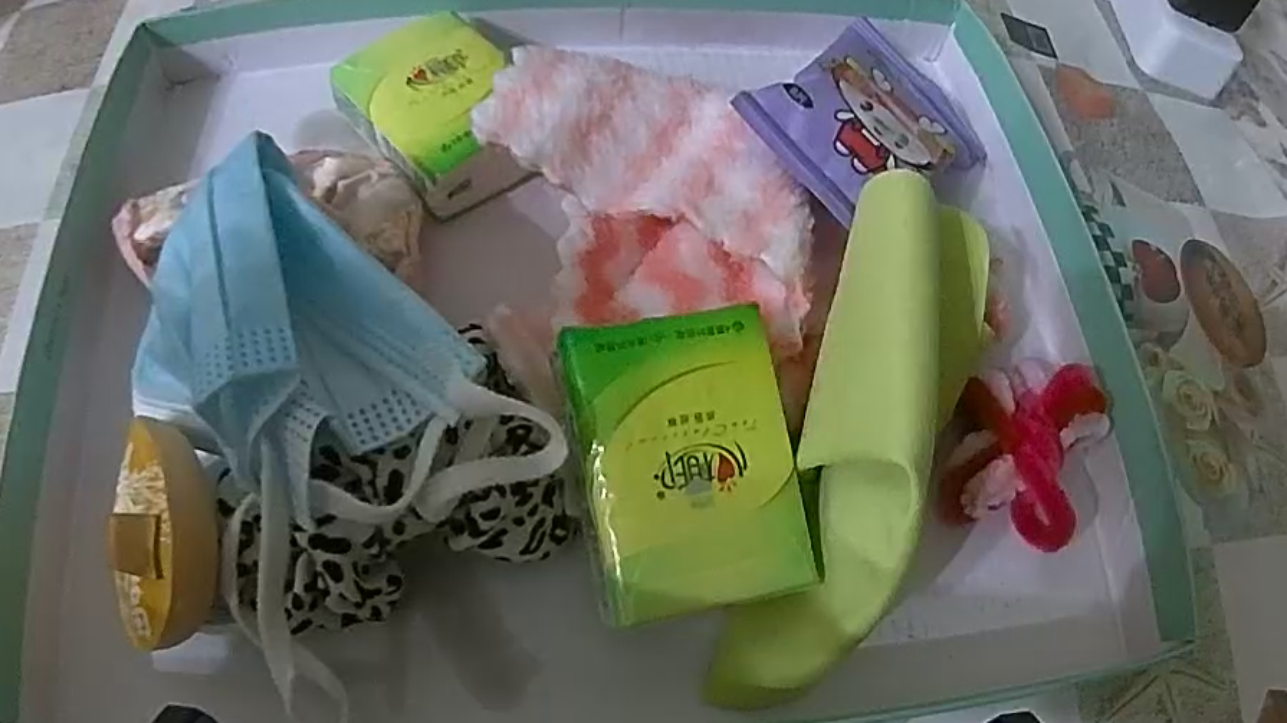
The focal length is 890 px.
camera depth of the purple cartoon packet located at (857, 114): 21.4 cm
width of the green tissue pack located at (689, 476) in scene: 4.5 cm
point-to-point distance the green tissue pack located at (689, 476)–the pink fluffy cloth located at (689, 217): 6.6 cm
